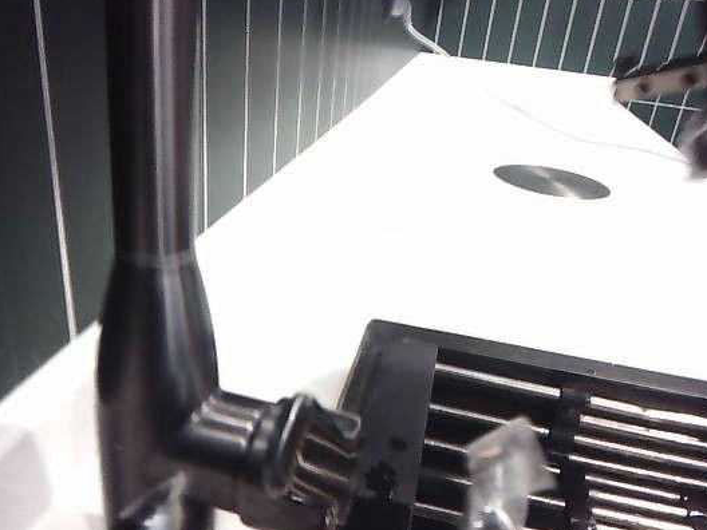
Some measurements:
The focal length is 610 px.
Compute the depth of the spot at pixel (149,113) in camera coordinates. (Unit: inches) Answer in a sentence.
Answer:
From the viewpoint of this photo, the spot at pixel (149,113) is 6.5in away.
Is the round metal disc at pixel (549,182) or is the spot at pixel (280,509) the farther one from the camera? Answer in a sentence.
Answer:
For the round metal disc at pixel (549,182) versus the spot at pixel (280,509), the deeper object is the round metal disc at pixel (549,182).
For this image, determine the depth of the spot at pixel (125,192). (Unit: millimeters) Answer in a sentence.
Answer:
The estimated depth of the spot at pixel (125,192) from the camera is 175mm.
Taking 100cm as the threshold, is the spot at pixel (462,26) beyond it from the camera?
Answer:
Yes.
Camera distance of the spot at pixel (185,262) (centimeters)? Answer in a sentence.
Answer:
The spot at pixel (185,262) appears at a camera distance of 18.9cm.
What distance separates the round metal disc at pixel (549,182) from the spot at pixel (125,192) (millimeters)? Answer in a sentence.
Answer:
A string stretched from the round metal disc at pixel (549,182) to the spot at pixel (125,192) would measure 804mm.
